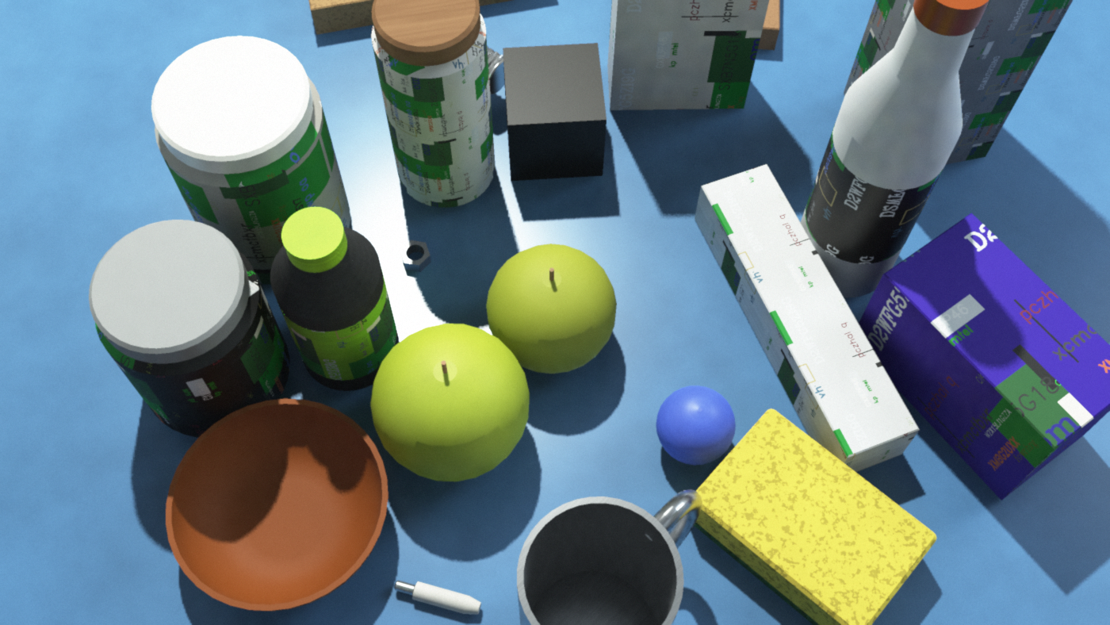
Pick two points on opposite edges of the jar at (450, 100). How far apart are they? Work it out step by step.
Real size: about 5.8 cm
Endpoints: (385, 105), (490, 98)
Size in the image = sqrt((490 - 385)^2 + (105 - 98)^2) = 105 px
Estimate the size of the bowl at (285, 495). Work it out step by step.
Real size: about 11.4 cm
Endpoints: (196, 585), (357, 424)
Size in the image = sqrt((357 - 196)^2 + (585 - 424)^2) = 228 px
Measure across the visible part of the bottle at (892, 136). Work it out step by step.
Real size: about 5.8 cm
Endpoints: (840, 110), (945, 163)
Size in the image = sqrt((945 - 840)^2 + (163 - 110)^2) = 118 px
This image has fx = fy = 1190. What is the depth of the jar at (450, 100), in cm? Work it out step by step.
Depth = focal length * real size / size in the image = 1190 * 5.8 / 105 = 65.7 cm
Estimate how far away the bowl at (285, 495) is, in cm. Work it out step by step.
Depth = focal length * real size / size in the image = 1190 * 11.4 / 228 = 59.5 cm
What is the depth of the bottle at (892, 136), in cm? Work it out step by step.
Depth = focal length * real size / size in the image = 1190 * 5.8 / 118 = 58.5 cm
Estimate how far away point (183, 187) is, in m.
0.631
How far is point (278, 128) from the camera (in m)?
0.604
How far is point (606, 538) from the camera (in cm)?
57.1
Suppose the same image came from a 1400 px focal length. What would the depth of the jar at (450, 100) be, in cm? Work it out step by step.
Depth = focal length * real size / size in the image = 1400 * 5.8 / 105 = 77.3 cm
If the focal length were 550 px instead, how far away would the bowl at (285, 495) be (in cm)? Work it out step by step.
Depth = focal length * real size / size in the image = 550 * 11.4 / 228 = 27.5 cm
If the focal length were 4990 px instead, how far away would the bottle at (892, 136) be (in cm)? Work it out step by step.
Depth = focal length * real size / size in the image = 4990 * 5.8 / 118 = 245.3 cm
